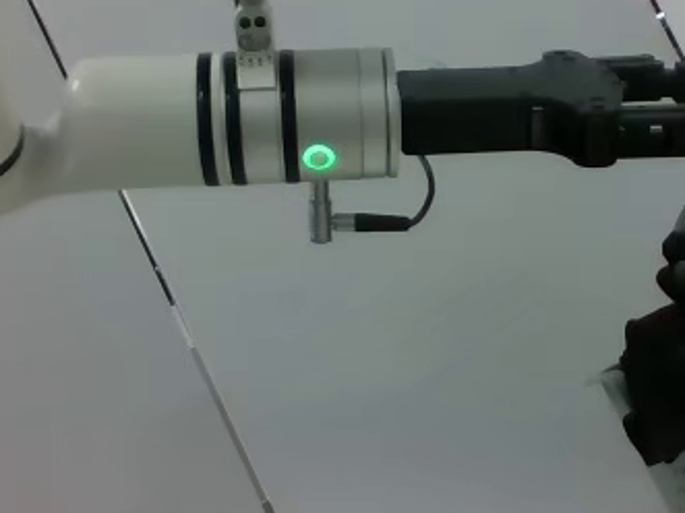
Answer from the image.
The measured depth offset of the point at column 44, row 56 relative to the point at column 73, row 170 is twenty-eight centimetres.
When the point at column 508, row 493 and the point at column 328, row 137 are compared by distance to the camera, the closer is the point at column 328, row 137.
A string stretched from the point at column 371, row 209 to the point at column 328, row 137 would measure thirty centimetres.
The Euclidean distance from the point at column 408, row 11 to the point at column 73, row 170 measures thirty-eight centimetres.
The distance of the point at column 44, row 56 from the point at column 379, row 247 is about twenty-four centimetres.
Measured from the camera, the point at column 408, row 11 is eighty-four centimetres away.
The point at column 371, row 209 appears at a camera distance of eighty centimetres.
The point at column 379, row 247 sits eighty centimetres from the camera.
